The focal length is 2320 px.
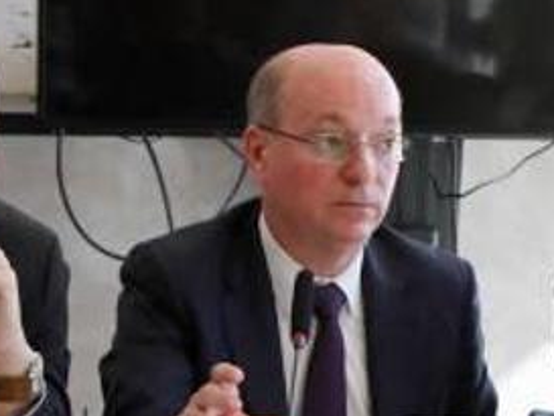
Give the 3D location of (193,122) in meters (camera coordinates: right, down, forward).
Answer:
(-0.16, -0.17, 4.62)

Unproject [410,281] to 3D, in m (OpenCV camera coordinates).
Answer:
(0.19, 0.11, 3.38)

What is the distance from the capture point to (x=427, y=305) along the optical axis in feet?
11.0

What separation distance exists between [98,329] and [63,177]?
0.33m

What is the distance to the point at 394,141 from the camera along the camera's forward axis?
337cm

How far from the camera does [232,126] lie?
463 centimetres

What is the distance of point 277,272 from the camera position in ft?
10.9

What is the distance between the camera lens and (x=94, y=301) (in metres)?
4.96

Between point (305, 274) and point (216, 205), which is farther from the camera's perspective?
point (216, 205)

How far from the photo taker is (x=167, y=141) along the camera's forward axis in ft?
16.3

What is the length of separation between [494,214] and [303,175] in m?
1.93

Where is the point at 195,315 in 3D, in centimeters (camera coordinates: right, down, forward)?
(-11, 15, 321)

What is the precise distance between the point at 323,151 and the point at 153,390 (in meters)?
0.44

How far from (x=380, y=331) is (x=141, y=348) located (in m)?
0.35

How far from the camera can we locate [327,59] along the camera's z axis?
337 cm

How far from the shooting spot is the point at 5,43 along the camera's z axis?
15.9ft

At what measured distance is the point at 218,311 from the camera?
10.6 feet

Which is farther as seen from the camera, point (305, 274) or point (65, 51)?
point (65, 51)

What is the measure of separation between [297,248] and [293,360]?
0.53ft

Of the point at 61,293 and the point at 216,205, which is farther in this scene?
the point at 216,205

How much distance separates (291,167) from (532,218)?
1961 millimetres
